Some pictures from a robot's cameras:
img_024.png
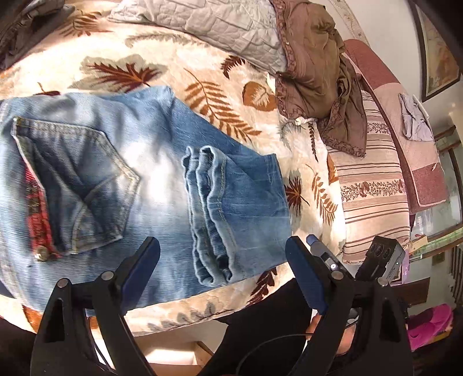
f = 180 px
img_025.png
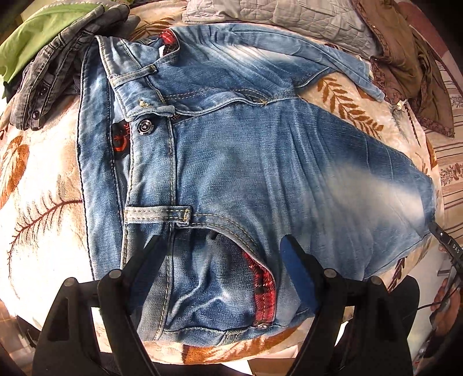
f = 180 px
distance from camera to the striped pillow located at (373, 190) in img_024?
about 501 millimeters
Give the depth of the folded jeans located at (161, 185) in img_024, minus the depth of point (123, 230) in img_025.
53 millimeters
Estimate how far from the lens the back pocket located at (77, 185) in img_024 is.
about 104 millimeters
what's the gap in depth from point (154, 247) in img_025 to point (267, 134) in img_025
about 69 millimeters
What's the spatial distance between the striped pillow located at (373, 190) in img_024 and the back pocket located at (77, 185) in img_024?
about 758 millimeters
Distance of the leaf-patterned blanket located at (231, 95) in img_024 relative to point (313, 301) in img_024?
about 370 millimeters
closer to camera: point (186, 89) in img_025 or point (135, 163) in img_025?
point (135, 163) in img_025
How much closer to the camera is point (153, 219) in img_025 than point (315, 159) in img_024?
392 millimeters
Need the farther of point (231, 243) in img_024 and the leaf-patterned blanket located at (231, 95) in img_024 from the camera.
the leaf-patterned blanket located at (231, 95) in img_024
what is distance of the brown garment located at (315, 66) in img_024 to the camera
about 355 millimeters
